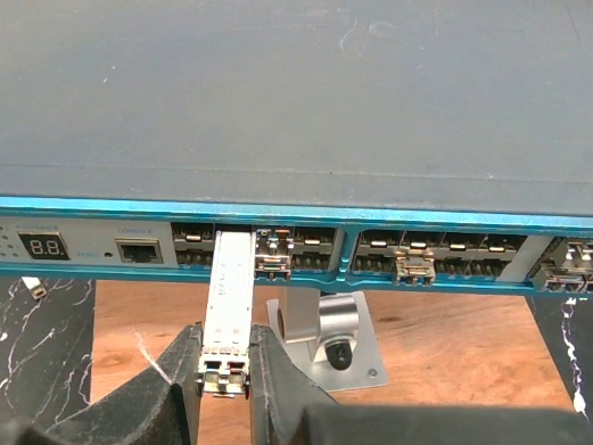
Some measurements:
Input: If a scanner read the photo column by column starting from the left, which would it reach first: the plug at pixel (229, 298) or the metal bracket at pixel (332, 332)?
(A) the plug (B) the metal bracket
Output: (A) the plug
Input: Of the two ends of the x-interval covering the plug at pixel (229, 298) and the metal bracket at pixel (332, 332), which, left or right, is set by the plug at pixel (229, 298)?
(A) left (B) right
Output: (A) left
Input: Towing the plug at pixel (229, 298) and the metal bracket at pixel (332, 332) away from the lens together, is the metal bracket at pixel (332, 332) the trailing one?
(A) yes (B) no
Output: (B) no
Input: Stretching a string straight from the camera to each, which of the metal bracket at pixel (332, 332) or the switch at pixel (338, 114) needs less string?
(A) the metal bracket (B) the switch
Output: (B) the switch
